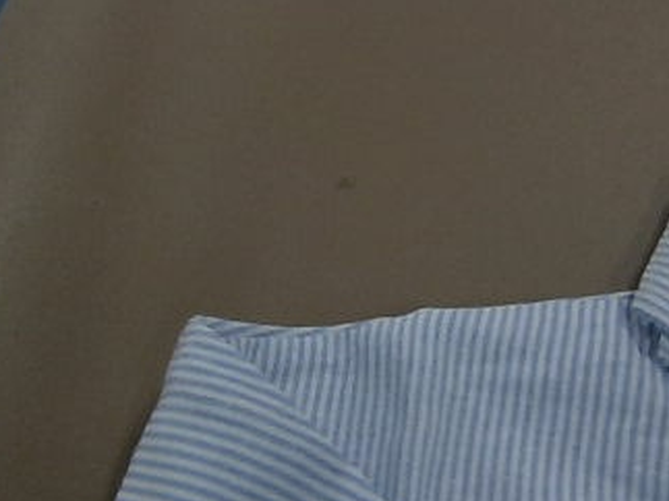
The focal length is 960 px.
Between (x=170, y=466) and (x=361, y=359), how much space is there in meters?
0.049

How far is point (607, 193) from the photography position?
23.7cm

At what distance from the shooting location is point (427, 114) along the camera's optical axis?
0.255 meters

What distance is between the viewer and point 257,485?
0.184 m

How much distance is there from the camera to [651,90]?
0.841 feet

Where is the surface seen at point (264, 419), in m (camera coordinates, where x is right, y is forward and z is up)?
(-0.014, 0.190, -0.033)

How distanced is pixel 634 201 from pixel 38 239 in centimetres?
14.6

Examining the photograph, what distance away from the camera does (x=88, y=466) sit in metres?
0.200

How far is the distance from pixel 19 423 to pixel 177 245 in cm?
5.6

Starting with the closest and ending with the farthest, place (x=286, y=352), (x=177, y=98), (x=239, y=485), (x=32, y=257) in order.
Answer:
1. (x=239, y=485)
2. (x=286, y=352)
3. (x=32, y=257)
4. (x=177, y=98)

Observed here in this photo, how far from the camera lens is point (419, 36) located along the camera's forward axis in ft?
0.896

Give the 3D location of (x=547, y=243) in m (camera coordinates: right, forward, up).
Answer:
(0.050, 0.230, 0.002)

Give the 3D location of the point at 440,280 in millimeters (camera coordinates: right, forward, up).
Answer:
(24, 225, -7)

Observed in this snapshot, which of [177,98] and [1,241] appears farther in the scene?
[177,98]

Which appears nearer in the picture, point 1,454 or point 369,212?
point 1,454

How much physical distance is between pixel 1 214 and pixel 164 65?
0.064 m

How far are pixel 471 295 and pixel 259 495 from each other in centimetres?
7.0

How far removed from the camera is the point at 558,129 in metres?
0.250

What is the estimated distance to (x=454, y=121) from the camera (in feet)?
0.832

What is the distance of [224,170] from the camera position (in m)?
0.247

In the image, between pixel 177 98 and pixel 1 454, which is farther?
pixel 177 98

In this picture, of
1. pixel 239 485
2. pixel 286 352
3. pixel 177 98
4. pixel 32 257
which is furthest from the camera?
pixel 177 98
